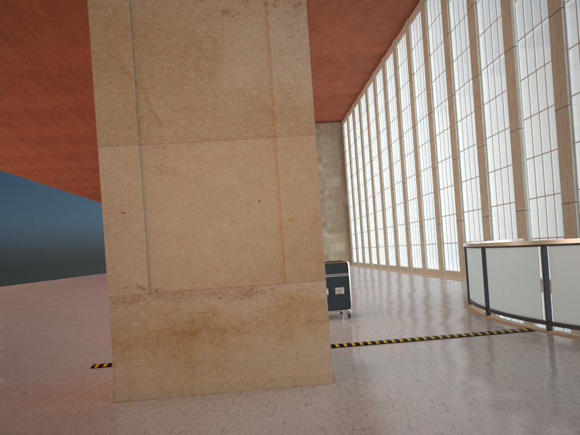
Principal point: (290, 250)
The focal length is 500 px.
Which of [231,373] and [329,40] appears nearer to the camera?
[231,373]

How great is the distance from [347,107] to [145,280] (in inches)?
2040

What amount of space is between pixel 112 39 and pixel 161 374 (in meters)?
4.67

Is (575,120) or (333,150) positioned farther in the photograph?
(333,150)

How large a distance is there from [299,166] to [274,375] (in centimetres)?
297

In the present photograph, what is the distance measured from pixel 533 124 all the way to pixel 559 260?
44.2 ft

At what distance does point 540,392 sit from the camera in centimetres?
601

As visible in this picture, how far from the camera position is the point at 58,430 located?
19.2ft

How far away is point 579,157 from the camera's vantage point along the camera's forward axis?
17.8 m

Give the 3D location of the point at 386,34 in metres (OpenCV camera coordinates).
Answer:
(7.11, -15.91, 36.90)

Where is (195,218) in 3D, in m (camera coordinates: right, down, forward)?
(-1.33, -0.45, 7.01)

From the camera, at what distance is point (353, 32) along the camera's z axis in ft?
119

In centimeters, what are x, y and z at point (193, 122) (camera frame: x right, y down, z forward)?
(-134, -180, 702)

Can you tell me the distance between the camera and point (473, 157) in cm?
2632

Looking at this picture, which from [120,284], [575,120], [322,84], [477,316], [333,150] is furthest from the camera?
[333,150]

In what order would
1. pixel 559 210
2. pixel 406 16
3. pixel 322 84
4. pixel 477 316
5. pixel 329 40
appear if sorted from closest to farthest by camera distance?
1. pixel 477 316
2. pixel 559 210
3. pixel 406 16
4. pixel 329 40
5. pixel 322 84

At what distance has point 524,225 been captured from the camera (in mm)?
21500

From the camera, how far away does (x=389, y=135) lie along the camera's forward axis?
4112 cm

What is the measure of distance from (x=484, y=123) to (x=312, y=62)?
2064cm

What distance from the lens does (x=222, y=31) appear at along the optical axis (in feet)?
23.1

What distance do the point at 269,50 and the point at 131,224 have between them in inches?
123

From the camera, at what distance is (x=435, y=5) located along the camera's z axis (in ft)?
98.0

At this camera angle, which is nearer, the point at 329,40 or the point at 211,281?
the point at 211,281
